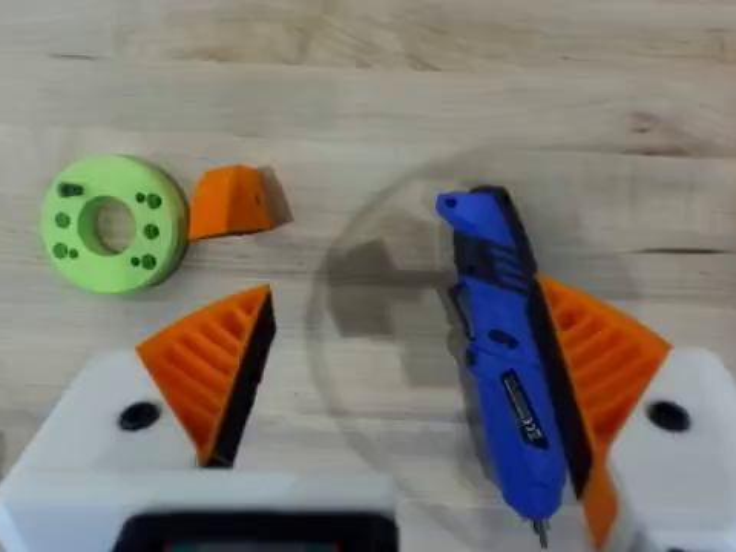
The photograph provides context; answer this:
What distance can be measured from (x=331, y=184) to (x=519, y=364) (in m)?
0.16

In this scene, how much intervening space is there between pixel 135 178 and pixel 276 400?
16.9cm

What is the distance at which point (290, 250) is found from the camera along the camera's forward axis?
369mm

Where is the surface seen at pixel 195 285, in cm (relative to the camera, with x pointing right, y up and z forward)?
(-11.4, -0.7, 37.7)

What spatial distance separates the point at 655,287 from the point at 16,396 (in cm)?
43.5

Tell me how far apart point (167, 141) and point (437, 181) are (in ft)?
0.58

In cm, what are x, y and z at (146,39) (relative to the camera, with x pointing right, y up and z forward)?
(-14.1, 15.2, 36.1)

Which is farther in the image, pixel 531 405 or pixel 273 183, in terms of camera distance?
pixel 273 183

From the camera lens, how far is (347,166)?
359 millimetres

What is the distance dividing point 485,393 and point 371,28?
0.23m

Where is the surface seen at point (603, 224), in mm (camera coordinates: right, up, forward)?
(149, 33, 350)

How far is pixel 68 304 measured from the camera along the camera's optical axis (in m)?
0.39

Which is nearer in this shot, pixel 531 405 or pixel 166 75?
pixel 531 405

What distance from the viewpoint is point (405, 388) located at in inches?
14.68

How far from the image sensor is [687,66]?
335 mm

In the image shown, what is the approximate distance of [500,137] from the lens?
0.35 metres

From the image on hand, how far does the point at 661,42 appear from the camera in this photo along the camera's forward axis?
33.5 centimetres

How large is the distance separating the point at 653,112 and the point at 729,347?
0.515 ft

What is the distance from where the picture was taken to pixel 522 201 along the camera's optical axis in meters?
0.35

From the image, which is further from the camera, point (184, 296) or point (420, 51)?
point (184, 296)

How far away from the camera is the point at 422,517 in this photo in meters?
0.38
